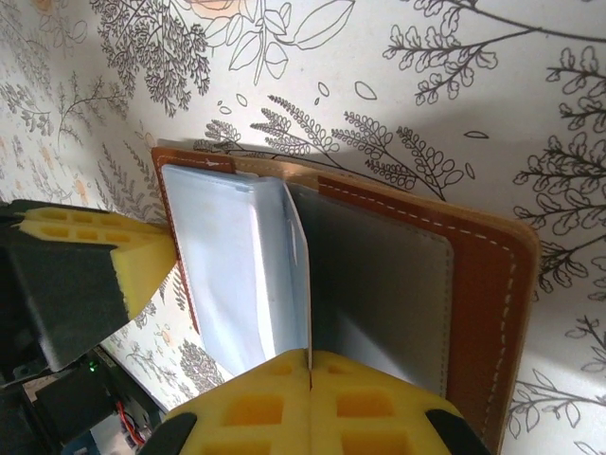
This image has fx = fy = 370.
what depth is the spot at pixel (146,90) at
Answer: 6.3 inches.
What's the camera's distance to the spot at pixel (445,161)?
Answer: 3.4 inches.
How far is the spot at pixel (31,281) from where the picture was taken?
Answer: 5.3 inches.
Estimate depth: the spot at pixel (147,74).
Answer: 6.1 inches.
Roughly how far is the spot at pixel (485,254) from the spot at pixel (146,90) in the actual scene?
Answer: 5.9 inches.
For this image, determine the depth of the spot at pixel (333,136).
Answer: 4.1 inches.
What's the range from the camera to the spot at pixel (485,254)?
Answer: 3.3 inches.
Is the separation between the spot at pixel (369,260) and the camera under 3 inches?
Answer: Nope.
